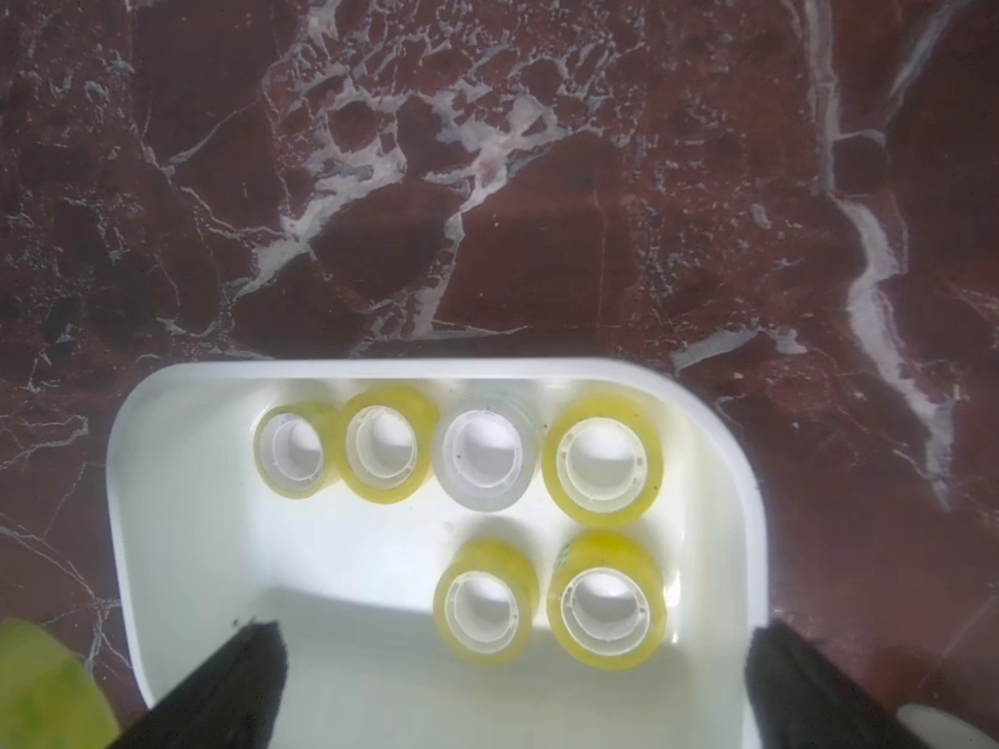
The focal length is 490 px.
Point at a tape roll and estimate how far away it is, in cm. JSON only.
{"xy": [604, 591], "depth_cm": 22.1}
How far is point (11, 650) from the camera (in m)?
0.123
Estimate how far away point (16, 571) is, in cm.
32.3
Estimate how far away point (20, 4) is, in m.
0.264
